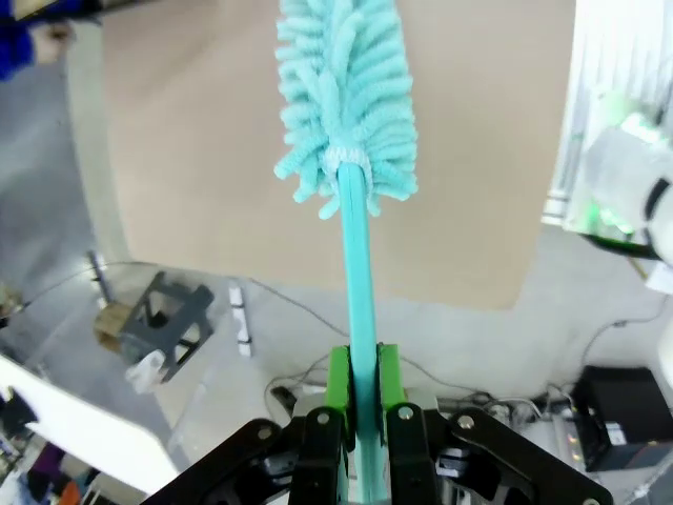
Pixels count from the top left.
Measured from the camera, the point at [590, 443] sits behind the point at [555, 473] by 120.5cm.
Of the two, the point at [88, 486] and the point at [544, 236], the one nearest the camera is the point at [544, 236].
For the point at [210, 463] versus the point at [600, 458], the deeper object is the point at [600, 458].
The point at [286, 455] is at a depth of 9.6cm.
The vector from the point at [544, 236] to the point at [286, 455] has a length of 140.6cm.
